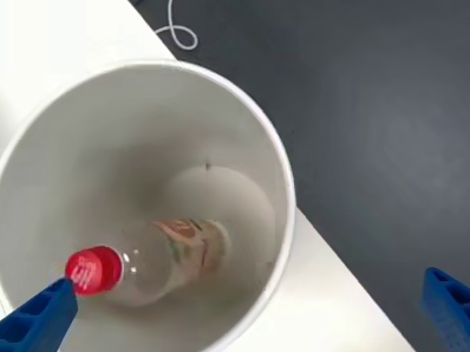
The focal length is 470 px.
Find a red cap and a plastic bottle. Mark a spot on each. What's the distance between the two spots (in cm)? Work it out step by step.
Red cap: pixel (97, 268), depth ≈ 28.0 cm
Plastic bottle: pixel (141, 262), depth ≈ 31.3 cm
Offset across the image ≈ 1.9 cm
Depth offset = 31.3 − 28.0 = 3.3 cm
Distance = √(offset across the image² + depth offset²) = √(1.9² + 3.3²) = 3.8 cm
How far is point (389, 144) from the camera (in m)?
1.289
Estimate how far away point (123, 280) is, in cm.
30.4
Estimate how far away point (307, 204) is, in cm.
127.7
